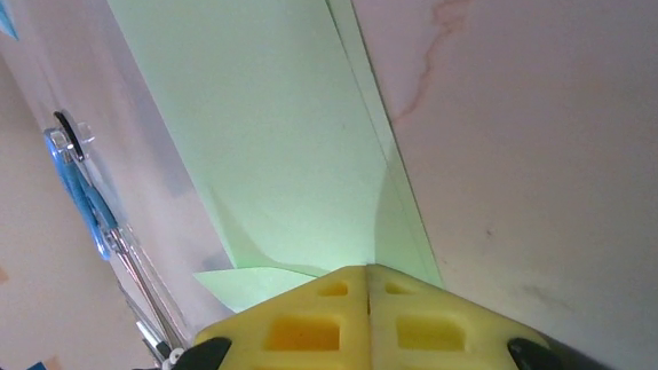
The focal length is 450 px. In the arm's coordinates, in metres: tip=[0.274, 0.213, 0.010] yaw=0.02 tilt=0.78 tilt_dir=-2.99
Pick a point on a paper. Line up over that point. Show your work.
Paper: pixel (253, 61)
Going straight down, the gripper lands at: (372, 286)
Offset right in the picture ≈ -0.034 m
Offset up in the picture ≈ 0.041 m
Picture right, in the arm's axes = (cos(yaw), sin(yaw)) = (cos(0.02), sin(0.02)) = (1.000, 0.020)
Picture up, in the arm's axes = (-sin(yaw), cos(yaw)) = (-0.020, 1.000)
Move = offset right × picture right + offset up × picture up = -0.034 × (1.000, 0.020) + 0.041 × (-0.020, 1.000) = (-0.035, 0.040) m
Target = tip + move = (0.274, 0.213) + (-0.035, 0.040) = (0.239, 0.253) m
Length of the move = √((-0.035)² + 0.040²) = 0.053 m
Lined up before the move (within 0.02 m)? 0.053 ≥ 0.02, so no
